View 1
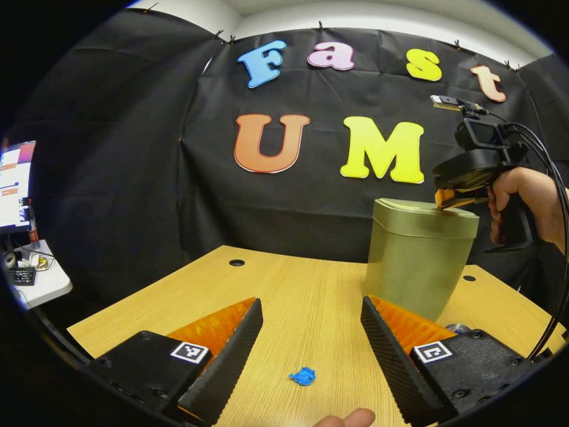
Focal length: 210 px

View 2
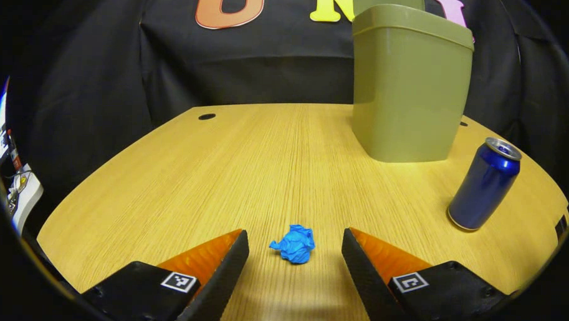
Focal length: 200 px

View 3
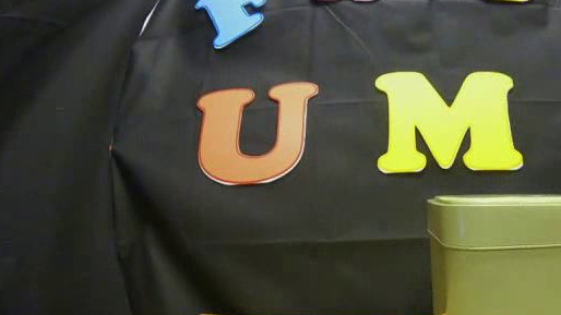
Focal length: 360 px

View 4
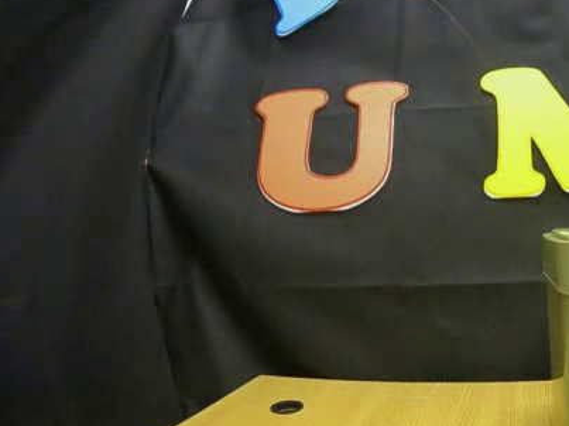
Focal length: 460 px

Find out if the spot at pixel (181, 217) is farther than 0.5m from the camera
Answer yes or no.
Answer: Yes.
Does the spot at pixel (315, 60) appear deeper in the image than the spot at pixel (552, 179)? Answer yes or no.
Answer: Yes.
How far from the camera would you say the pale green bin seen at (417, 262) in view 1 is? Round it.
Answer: ~0.29m.
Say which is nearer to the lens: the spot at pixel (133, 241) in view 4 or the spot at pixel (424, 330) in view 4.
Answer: The spot at pixel (424, 330) in view 4.
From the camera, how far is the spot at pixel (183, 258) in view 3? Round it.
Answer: ~0.78m.
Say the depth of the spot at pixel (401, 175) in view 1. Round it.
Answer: ~0.68m.
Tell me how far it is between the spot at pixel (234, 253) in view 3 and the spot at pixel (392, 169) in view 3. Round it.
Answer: ~0.40m.
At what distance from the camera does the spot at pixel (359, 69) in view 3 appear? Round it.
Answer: ~0.80m.
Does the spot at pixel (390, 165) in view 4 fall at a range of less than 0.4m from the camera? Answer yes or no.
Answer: No.
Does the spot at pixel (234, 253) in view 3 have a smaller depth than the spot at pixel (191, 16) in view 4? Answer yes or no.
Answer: Yes.
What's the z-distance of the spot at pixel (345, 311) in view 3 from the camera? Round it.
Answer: ~0.65m.
